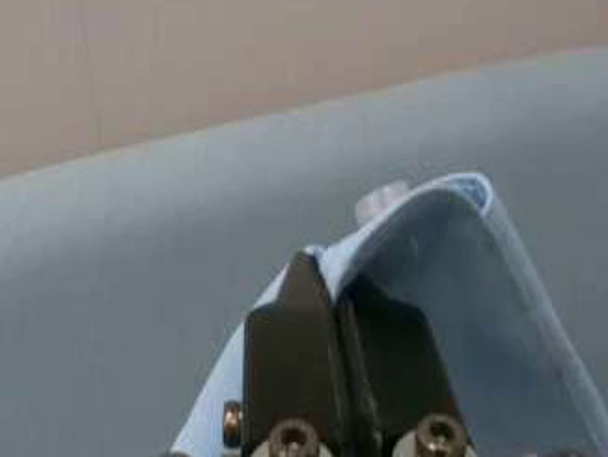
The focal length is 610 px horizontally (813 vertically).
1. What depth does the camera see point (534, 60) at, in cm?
It's about 65.4 cm away.
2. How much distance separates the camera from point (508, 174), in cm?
I'd say 57.9 cm.
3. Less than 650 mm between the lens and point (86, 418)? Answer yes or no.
yes
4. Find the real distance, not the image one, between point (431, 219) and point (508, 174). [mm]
The distance is about 484 mm.
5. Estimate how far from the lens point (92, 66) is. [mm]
Estimated at 550 mm.
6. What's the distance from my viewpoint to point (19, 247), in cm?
Somewhere near 42.4 cm.
